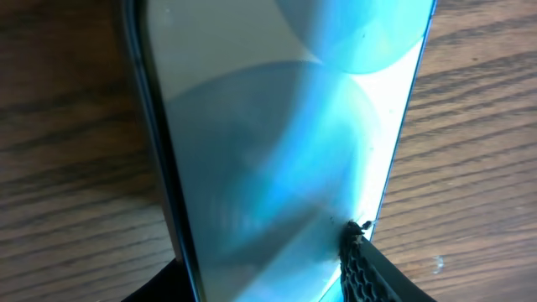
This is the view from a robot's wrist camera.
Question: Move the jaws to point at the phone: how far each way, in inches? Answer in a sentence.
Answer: Shift 0.1 in right and 2.3 in up.

